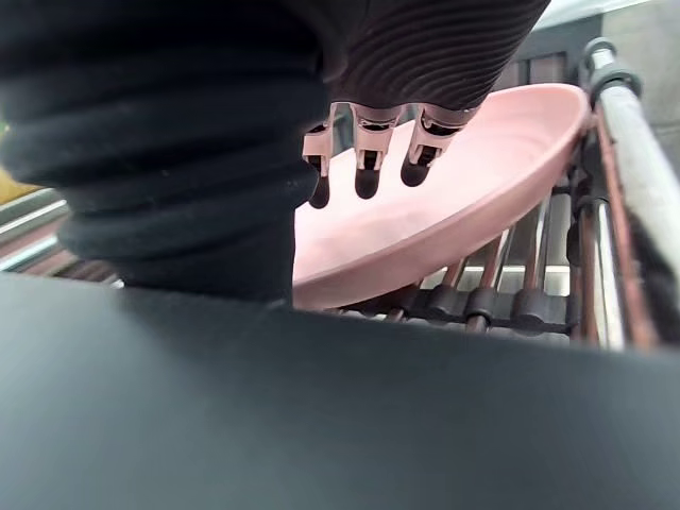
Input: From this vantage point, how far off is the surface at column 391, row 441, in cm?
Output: Around 3.9 cm
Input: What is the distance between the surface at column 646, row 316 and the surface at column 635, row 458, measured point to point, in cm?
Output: Around 4.6 cm
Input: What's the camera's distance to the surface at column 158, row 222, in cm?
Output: Around 5.4 cm
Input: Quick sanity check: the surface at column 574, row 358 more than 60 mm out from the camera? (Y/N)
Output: N
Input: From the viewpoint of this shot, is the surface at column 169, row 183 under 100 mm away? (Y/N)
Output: Y
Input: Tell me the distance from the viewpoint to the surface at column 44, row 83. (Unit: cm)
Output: Around 4.3 cm
